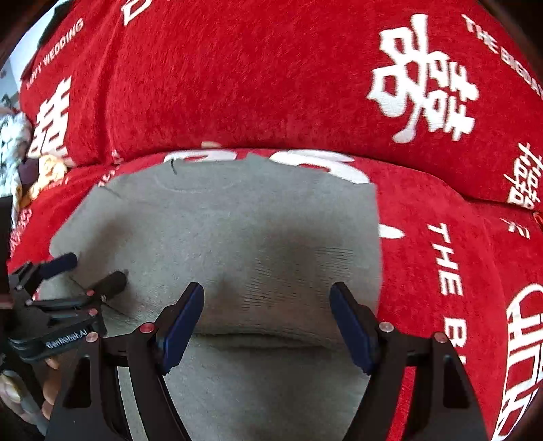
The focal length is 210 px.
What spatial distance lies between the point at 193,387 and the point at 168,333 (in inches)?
3.48

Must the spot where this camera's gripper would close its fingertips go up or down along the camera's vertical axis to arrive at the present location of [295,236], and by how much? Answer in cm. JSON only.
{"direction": "up", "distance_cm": 3.2}

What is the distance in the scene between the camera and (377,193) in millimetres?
240

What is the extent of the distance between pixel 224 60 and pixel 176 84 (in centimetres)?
8.1

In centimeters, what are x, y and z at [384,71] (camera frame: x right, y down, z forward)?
(14.6, -19.8, 16.8)

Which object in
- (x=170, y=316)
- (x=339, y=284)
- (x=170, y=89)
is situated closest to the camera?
(x=170, y=316)

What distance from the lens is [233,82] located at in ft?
0.735

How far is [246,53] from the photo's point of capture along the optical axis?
19.2cm

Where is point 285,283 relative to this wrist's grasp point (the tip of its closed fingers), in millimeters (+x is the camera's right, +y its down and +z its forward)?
(13, 2, 26)

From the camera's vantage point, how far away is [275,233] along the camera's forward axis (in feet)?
0.630

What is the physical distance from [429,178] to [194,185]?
1.211 feet

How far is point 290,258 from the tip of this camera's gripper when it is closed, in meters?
0.048

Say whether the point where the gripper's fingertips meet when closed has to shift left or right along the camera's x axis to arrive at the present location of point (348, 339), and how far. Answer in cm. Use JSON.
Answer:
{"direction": "right", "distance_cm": 3.7}

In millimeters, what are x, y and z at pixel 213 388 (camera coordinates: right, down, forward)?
(-38, 112, 115)

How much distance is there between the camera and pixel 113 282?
0.472 feet

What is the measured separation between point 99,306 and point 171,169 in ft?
0.790

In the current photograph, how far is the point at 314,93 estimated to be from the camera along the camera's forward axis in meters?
0.218

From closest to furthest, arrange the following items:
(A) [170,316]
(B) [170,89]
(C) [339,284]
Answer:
(A) [170,316], (C) [339,284], (B) [170,89]

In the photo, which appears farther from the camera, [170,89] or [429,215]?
[170,89]

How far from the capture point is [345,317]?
0.089 m

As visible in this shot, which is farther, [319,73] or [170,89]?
[170,89]

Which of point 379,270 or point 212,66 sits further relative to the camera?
point 212,66

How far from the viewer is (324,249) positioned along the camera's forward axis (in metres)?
0.173

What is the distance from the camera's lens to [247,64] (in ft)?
0.667

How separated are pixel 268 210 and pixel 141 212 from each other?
16.6 cm

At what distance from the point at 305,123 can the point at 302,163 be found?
0.187 ft

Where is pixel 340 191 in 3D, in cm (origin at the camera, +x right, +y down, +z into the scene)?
(8.2, -4.5, 21.9)
